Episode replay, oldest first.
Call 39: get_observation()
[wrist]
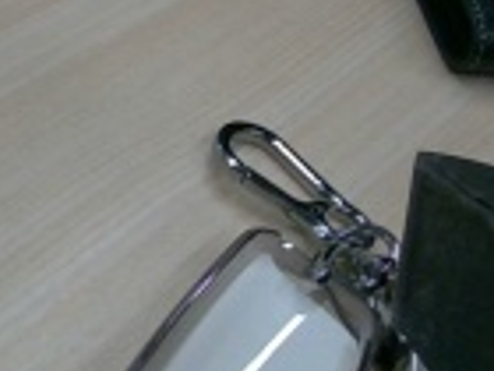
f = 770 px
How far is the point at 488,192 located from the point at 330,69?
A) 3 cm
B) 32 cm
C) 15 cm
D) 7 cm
C)
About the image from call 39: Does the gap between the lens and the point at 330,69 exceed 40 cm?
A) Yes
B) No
B)
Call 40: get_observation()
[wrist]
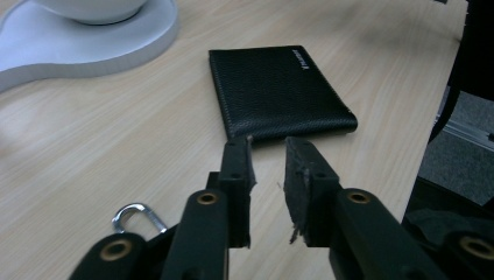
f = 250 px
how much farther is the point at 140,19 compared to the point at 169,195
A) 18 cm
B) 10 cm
B)
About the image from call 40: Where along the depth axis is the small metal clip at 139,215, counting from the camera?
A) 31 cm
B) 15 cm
B)
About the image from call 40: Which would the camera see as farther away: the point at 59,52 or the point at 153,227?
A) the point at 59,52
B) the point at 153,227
A)
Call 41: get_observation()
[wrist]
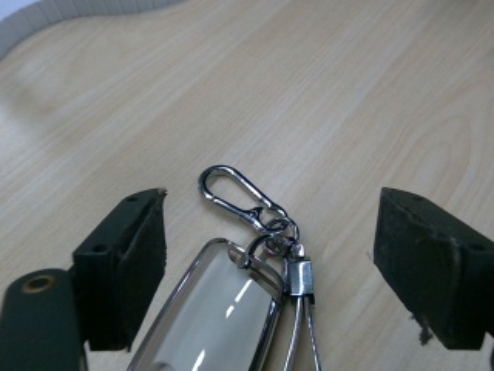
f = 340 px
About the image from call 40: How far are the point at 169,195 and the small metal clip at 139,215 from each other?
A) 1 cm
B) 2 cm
B)
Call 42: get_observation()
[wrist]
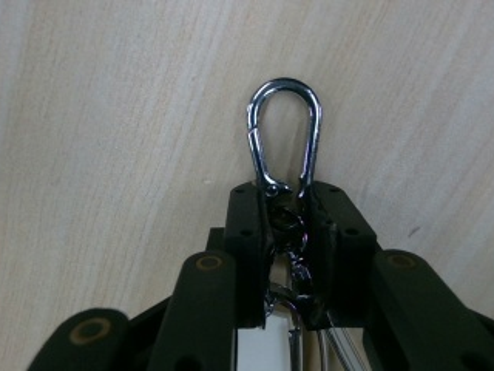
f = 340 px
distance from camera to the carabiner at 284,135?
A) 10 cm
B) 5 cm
A)
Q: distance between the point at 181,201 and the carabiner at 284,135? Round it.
4 cm
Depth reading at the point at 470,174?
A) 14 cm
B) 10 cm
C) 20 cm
B)
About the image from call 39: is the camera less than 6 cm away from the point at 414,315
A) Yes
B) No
B)
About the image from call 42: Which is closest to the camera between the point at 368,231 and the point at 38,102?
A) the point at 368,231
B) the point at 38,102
A)
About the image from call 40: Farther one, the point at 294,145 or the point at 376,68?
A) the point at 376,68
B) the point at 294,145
A)
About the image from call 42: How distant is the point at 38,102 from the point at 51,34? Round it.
2 cm
